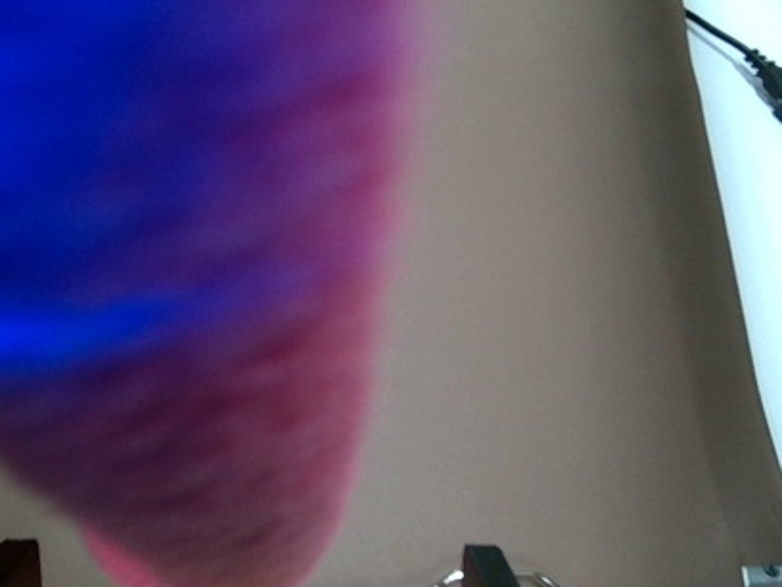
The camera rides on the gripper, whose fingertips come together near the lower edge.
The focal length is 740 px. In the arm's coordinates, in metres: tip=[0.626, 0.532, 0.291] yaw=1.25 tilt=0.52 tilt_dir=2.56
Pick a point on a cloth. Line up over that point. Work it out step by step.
Cloth: at (238, 482)
Going straight down, the gripper lands at: (222, 580)
Offset right in the image ≈ 0.003 m
Offset up in the image ≈ 0.036 m
Image right, in the arm's axes = (cos(yaw), sin(yaw)) = (cos(1.25), sin(1.25)) = (0.315, 0.949)
Image up, in the arm's axes = (-sin(yaw), cos(yaw)) = (-0.949, 0.315)
Move = offset right × image right + offset up × image up = 0.003 × (0.315, 0.949) + 0.036 × (-0.949, 0.315) = (-0.033, 0.014) m
Goal = tip + move = (0.626, 0.532) + (-0.033, 0.014) = (0.593, 0.546) m
Length of the move = √((-0.033)² + 0.014²) = 0.036 m
Already lined up (within 0.02 m)? 0.036 ≥ 0.02, so no
